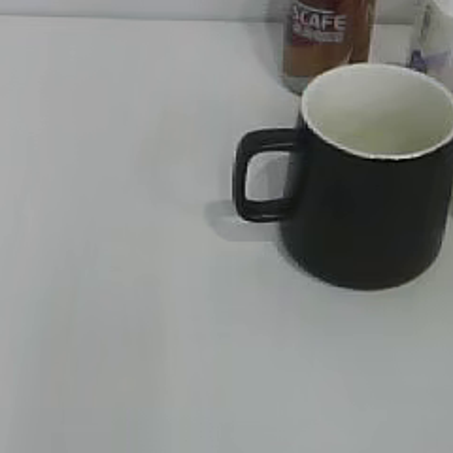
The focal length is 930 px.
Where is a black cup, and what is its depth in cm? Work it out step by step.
Location: (365, 206)
Opposite edges: (325, 280), (361, 64)
Size in the image = √((361 − 325)² + (280 − 64)²) = 219 px
Physical size ≈ 11.4 cm
Depth = focal length × physical size ÷ size in the image = 930 × 11.4 ÷ 219 = 48.4 cm
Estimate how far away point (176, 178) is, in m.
0.55
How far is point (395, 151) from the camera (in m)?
0.51
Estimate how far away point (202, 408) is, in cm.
42.7
